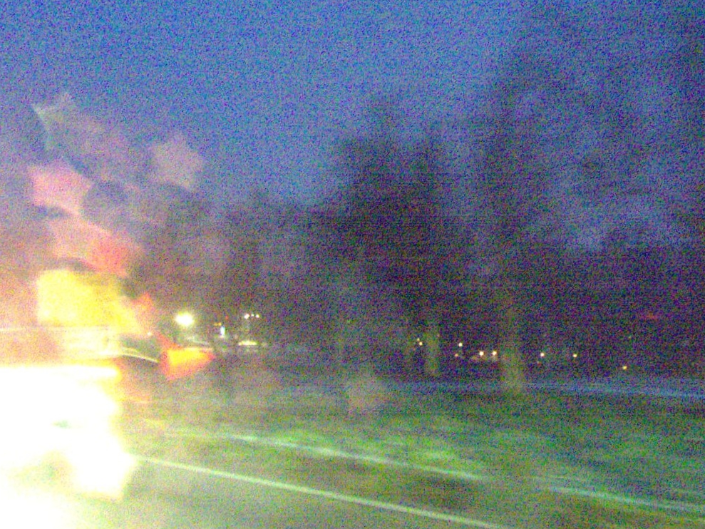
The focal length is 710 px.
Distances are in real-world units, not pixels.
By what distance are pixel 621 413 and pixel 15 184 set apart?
12.2 meters

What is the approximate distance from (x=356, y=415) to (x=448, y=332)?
76.5 ft

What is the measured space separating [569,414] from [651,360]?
6835 centimetres

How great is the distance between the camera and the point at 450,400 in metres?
16.1

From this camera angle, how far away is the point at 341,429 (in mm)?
10883

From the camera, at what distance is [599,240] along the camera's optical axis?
13.4m

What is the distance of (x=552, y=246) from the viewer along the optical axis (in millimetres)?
16193

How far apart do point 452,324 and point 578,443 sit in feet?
88.4

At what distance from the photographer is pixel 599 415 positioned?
12.4 m

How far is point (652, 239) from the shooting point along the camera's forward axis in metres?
13.9

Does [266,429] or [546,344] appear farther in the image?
[546,344]

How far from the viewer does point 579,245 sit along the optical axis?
1336cm

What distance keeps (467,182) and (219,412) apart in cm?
691

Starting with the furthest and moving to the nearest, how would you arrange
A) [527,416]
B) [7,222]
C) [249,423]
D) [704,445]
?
1. [7,222]
2. [527,416]
3. [249,423]
4. [704,445]

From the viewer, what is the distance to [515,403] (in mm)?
14681

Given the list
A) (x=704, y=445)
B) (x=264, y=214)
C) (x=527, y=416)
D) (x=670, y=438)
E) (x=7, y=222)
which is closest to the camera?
(x=704, y=445)

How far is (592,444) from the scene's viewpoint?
9.29 m

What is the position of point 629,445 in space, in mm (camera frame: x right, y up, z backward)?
(3664, -2315, -9059)

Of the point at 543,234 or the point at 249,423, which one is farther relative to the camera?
the point at 543,234

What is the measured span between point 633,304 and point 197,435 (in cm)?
961

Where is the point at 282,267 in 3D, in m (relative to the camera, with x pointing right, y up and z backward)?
(-3.93, -0.22, -40.75)

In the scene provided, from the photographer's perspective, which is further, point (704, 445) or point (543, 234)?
point (543, 234)

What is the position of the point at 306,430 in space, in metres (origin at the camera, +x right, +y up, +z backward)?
(-0.68, -2.46, -10.69)
